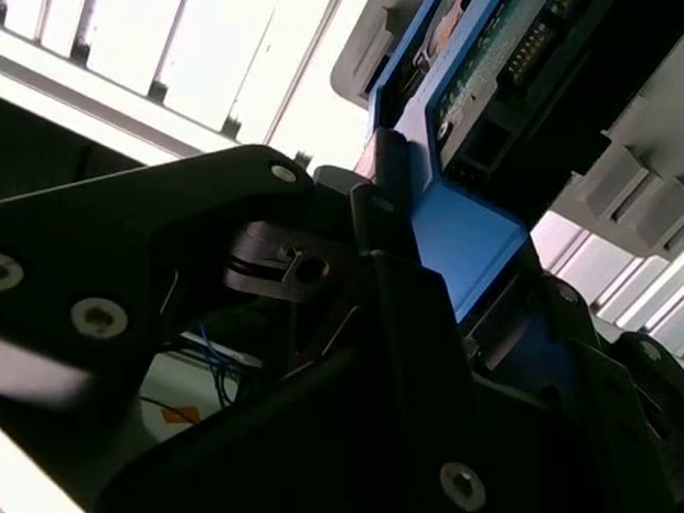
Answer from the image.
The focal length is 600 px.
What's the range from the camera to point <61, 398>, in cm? 6.9
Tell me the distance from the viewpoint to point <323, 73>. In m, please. 0.297
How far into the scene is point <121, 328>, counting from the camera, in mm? 71
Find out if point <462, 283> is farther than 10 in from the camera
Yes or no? no
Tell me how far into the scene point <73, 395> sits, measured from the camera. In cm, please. 6.8
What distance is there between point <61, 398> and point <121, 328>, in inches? 0.4
